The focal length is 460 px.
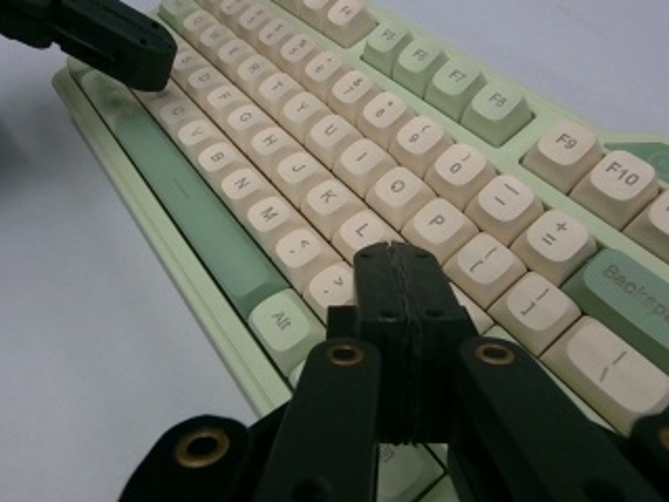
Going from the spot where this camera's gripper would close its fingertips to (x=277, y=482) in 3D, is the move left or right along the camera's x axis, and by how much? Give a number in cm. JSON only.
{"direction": "left", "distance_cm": 1.9}

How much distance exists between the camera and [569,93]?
199mm

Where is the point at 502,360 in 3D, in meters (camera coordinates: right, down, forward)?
(0.025, 0.016, 0.067)

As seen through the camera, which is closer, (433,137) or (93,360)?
(433,137)

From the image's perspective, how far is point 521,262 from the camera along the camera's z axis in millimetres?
129

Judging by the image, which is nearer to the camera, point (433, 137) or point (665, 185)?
point (665, 185)

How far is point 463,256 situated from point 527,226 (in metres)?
0.022

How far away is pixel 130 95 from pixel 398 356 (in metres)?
0.197

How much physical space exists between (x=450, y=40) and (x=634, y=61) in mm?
86

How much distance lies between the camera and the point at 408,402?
0.075 m

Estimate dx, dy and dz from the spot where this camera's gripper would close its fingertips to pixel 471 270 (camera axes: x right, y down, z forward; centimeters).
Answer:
(2.7, -0.1, 1.8)

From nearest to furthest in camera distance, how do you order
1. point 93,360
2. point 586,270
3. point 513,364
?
point 513,364 → point 586,270 → point 93,360

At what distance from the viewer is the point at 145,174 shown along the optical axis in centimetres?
18.5

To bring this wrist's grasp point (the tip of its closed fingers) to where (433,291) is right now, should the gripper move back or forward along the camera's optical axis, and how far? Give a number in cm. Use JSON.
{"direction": "back", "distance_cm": 2.8}

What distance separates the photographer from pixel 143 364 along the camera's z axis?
0.554 feet

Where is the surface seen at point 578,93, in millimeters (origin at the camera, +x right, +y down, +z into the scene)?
(109, -71, 198)

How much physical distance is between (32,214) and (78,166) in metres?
0.032

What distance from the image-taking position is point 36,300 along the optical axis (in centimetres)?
19.5

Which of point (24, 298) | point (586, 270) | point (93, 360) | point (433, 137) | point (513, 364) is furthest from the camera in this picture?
point (24, 298)

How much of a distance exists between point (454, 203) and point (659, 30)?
159 mm

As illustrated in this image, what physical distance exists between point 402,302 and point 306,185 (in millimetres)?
89

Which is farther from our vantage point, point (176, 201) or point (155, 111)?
point (155, 111)

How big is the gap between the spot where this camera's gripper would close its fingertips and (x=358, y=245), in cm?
3.3

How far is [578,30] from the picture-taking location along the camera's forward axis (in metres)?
0.219

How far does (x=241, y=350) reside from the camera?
13.9 cm

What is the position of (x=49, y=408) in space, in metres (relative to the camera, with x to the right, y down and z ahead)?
(-0.103, 0.057, 0.167)

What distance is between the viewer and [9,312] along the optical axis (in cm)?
19.4
